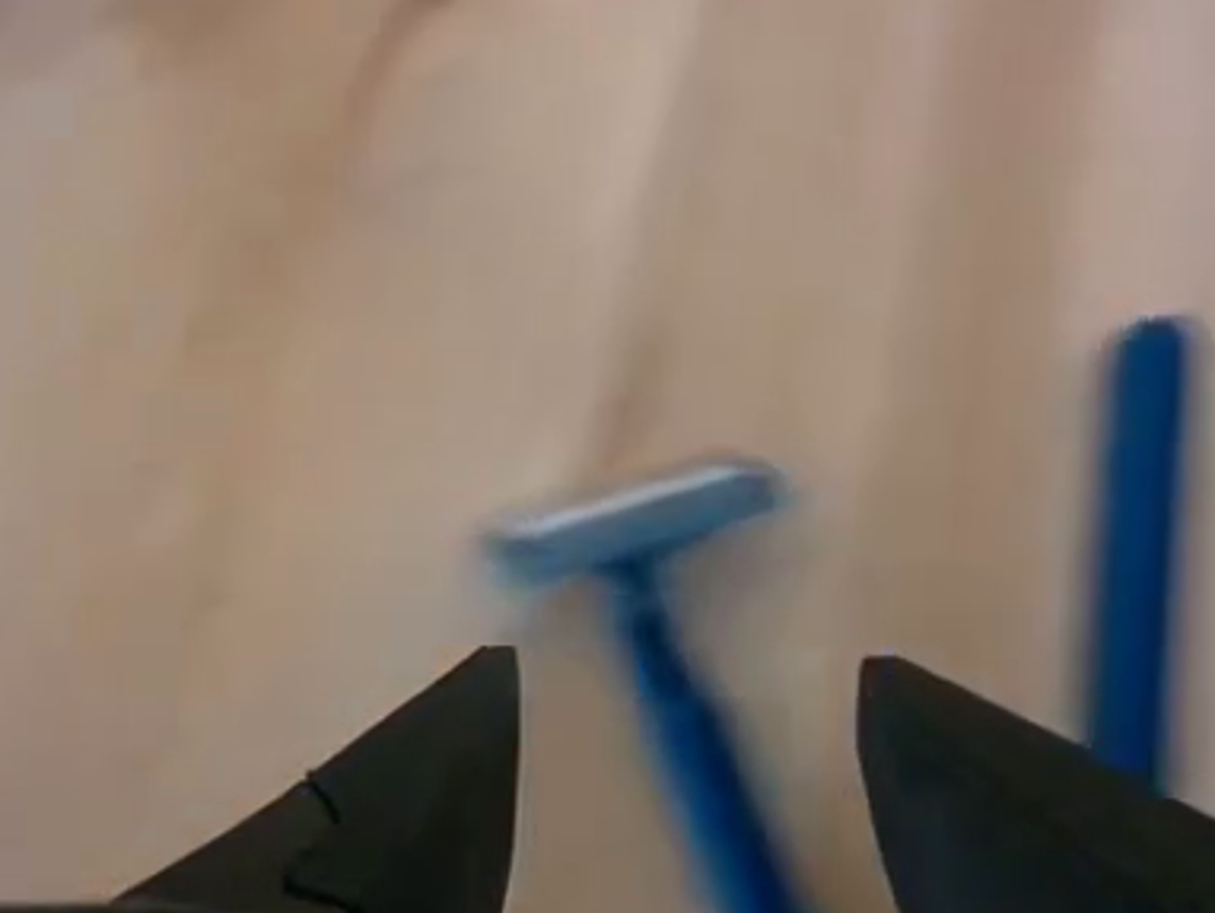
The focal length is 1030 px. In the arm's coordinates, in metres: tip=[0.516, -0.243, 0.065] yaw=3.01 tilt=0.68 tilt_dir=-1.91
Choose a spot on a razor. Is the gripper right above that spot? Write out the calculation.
Razor: pixel (666, 682)
Spot straight below the gripper: (625, 735)
Offset right in the picture ≈ 0.006 m
Offset up in the picture ≈ 0.007 m
Picture right, in the arm's axes = (cos(yaw), sin(yaw)) = (cos(3.01), sin(3.01)) = (-0.991, 0.131)
Picture up, in the arm's axes = (-sin(yaw), cos(yaw)) = (-0.131, -0.991)
Move = offset right × picture right + offset up × picture up = 0.006 × (-0.991, 0.131) + 0.007 × (-0.131, -0.991) = (-0.007, -0.006) m
Goal = tip + move = (0.516, -0.243) + (-0.007, -0.006) = (0.509, -0.249) m
Distance to move = √((-0.007)² + (-0.006)²) = 0.009 m
Lined up (within 0.02 m)? 0.009 < 0.02, so yes
